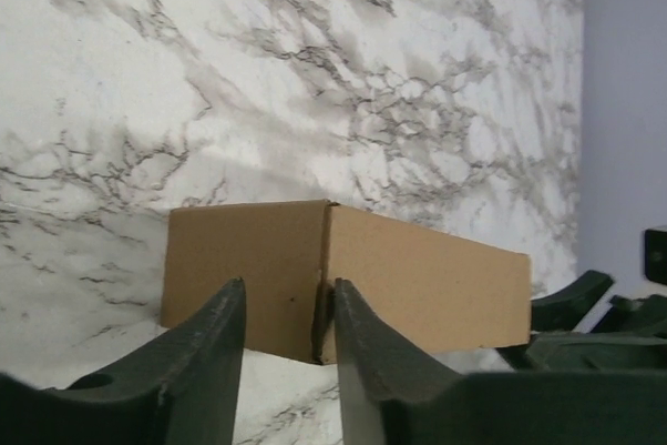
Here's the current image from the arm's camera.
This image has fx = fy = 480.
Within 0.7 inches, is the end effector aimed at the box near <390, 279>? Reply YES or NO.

NO.

